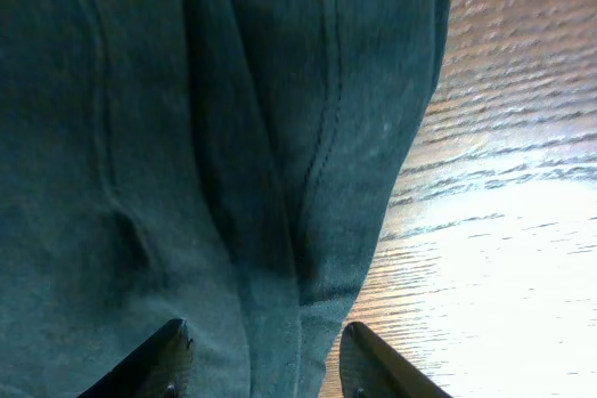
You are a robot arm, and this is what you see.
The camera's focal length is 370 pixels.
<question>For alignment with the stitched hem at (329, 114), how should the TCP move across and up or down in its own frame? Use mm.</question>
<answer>15 mm right / 54 mm up</answer>
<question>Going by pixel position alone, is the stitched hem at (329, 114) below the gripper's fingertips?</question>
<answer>no</answer>
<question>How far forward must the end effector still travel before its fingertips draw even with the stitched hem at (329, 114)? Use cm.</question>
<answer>~1.6 cm</answer>
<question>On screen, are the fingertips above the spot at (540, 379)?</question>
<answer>yes</answer>
